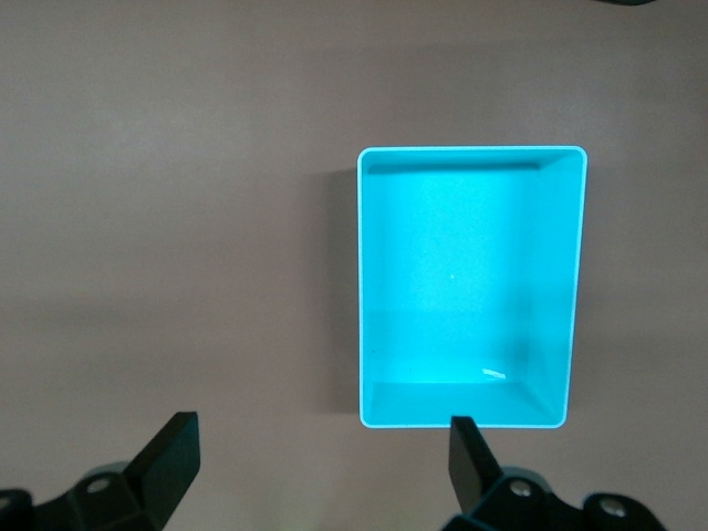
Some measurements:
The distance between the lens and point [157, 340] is 591 millimeters.
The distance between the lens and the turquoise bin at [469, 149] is 435 millimeters.
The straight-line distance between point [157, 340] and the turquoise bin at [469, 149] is 476 millimeters.
